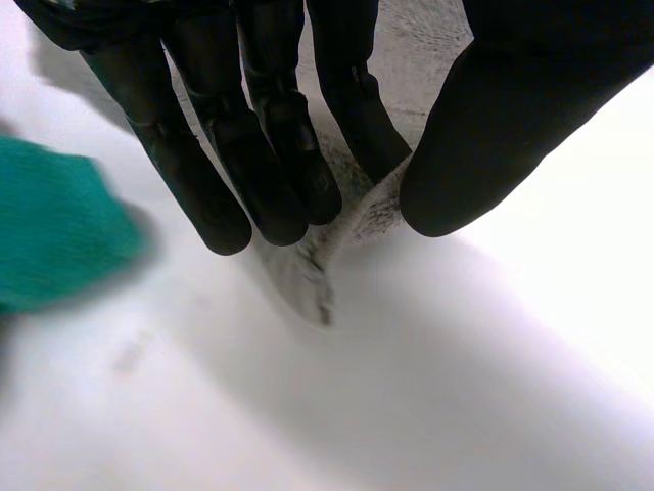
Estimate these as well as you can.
Q: Tell which is farther away: point (62, 387) or point (580, 397).
1) point (580, 397)
2) point (62, 387)
A: 2
Q: Tell which is farther away: point (507, 343) or point (32, 368).
1) point (32, 368)
2) point (507, 343)
A: 1
Q: Need depth of point (482, 303) from the camera.
1) 0.369 m
2) 0.657 m
3) 0.207 m
4) 0.116 m
A: 3
Q: Estimate how far from the lens point (499, 447) is.
1) 0.186 m
2) 0.091 m
A: 1
Q: Depth of point (621, 443) from the viewer?
1) 0.085 m
2) 0.179 m
A: 2
Q: distance from point (499, 447) to point (482, 303)?
1) 0.135 m
2) 0.068 m
A: 2
